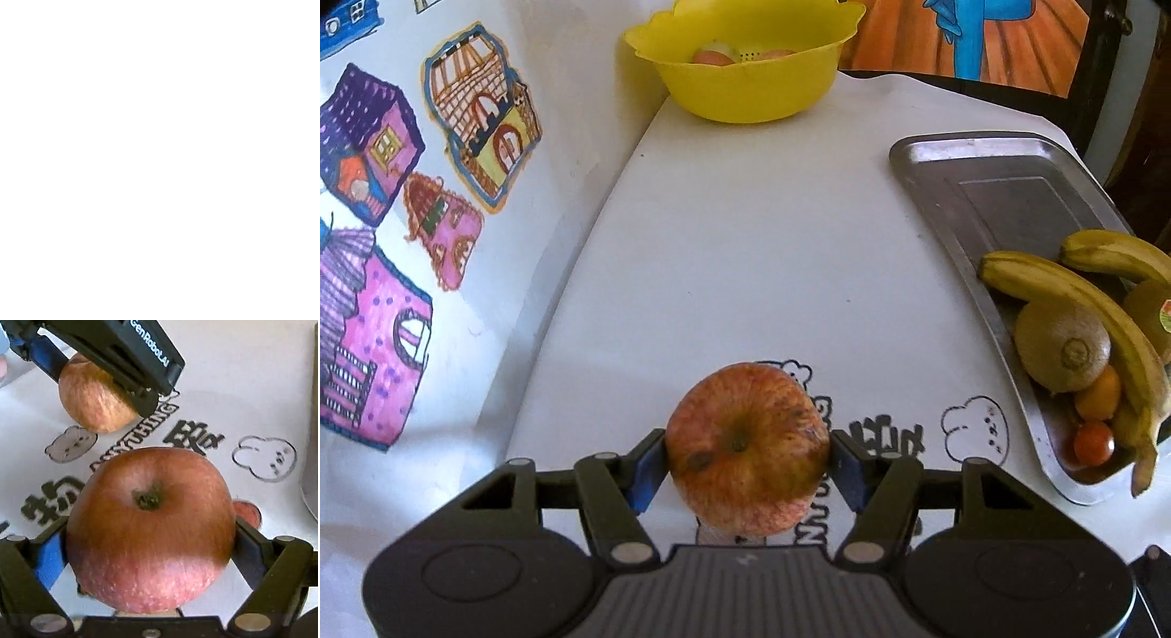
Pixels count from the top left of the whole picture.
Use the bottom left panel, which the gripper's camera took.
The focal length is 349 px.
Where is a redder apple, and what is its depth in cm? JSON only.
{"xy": [151, 528], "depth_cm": 10.3}
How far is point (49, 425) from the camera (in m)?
0.266
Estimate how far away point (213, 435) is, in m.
0.235
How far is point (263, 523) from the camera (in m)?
0.173
